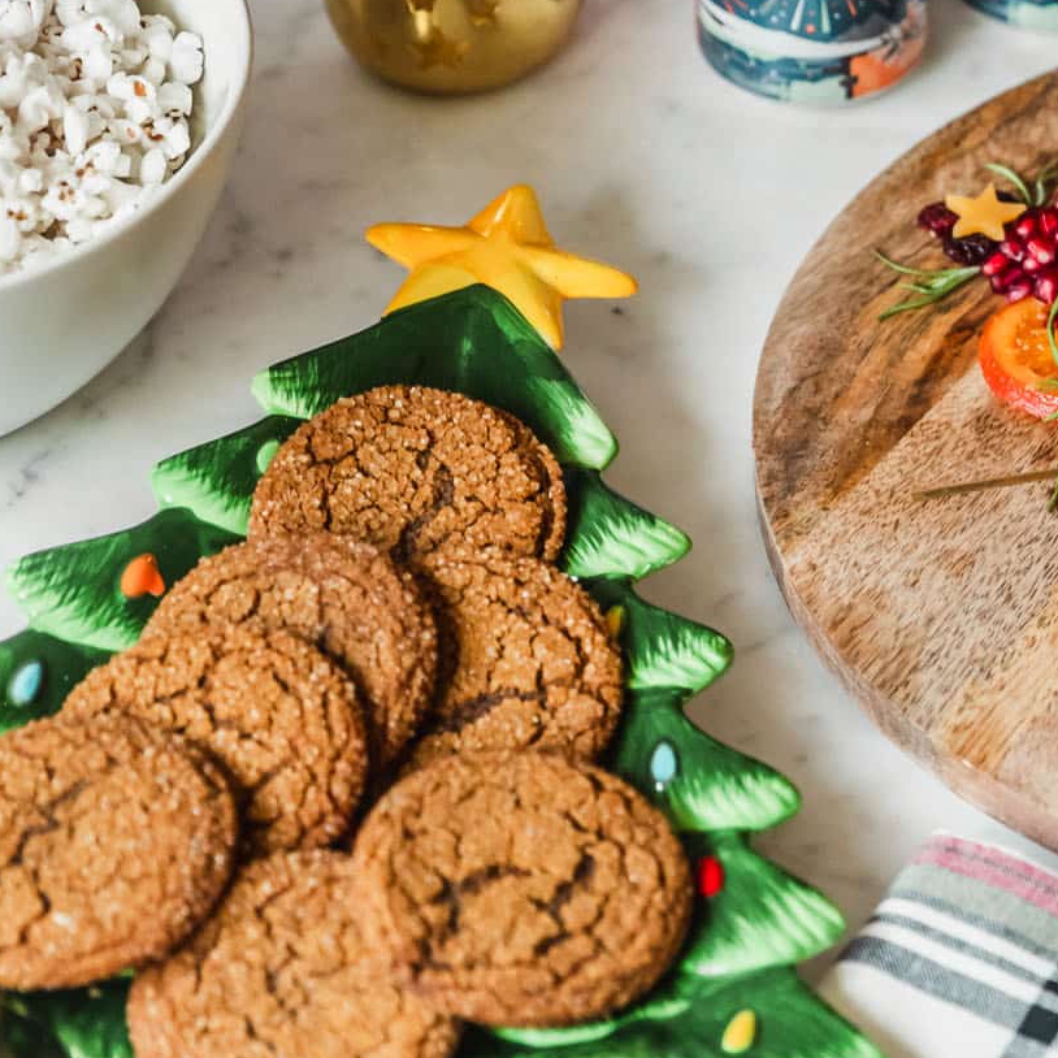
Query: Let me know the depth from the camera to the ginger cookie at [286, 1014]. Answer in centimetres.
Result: 84.5 cm
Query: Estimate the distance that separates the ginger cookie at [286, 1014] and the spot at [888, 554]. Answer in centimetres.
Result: 19.9 cm
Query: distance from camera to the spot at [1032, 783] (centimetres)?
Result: 90.7 cm
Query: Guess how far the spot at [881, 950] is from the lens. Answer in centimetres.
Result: 87.8 cm
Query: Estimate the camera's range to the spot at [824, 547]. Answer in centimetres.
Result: 96.1 cm
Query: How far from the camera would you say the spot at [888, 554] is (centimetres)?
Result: 96.0 cm
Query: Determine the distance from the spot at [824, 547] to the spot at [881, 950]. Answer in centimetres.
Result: 12.1 cm
